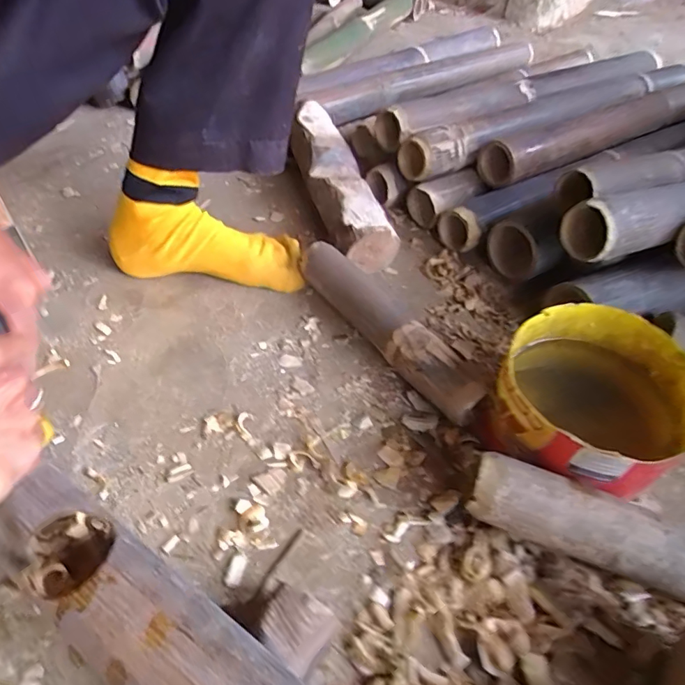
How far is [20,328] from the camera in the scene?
0.318 metres

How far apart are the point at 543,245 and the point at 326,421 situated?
0.314 m

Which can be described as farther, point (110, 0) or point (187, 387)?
point (187, 387)

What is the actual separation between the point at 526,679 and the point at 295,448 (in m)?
0.231

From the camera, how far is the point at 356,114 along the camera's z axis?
2.675 feet

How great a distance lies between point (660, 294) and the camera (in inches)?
18.77

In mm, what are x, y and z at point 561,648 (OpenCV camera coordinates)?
(145, 202, 316)

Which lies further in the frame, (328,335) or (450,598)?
(328,335)

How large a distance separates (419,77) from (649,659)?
0.873 meters

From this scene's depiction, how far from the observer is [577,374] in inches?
17.88

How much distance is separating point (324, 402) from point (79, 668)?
0.259 m

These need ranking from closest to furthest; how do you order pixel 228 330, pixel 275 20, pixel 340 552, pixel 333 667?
1. pixel 333 667
2. pixel 340 552
3. pixel 275 20
4. pixel 228 330

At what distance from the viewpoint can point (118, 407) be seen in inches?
17.10

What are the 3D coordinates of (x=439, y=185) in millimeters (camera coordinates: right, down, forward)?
(124, -201, 614)

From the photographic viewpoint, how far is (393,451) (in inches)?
16.58

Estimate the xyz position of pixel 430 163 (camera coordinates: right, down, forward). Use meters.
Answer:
(0.110, -0.222, 0.593)

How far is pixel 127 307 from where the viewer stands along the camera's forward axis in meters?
0.510

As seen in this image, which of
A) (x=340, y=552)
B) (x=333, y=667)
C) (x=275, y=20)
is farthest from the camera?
(x=275, y=20)

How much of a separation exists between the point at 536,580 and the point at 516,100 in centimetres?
67.1

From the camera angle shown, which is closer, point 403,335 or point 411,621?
point 411,621

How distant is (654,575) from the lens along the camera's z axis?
0.313m

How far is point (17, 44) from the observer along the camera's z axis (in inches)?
13.04

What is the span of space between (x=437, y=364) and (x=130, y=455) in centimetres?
27.8
